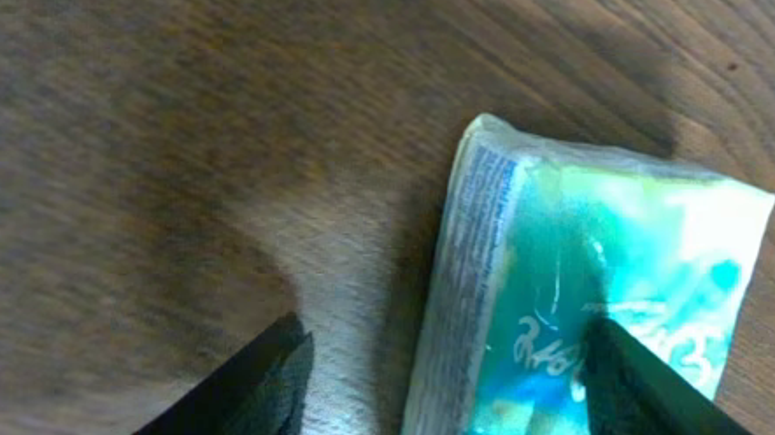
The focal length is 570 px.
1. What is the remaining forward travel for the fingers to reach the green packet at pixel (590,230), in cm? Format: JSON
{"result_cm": 0.6}
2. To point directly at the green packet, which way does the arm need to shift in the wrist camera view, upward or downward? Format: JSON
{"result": "up"}
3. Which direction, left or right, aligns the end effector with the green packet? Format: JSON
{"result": "right"}
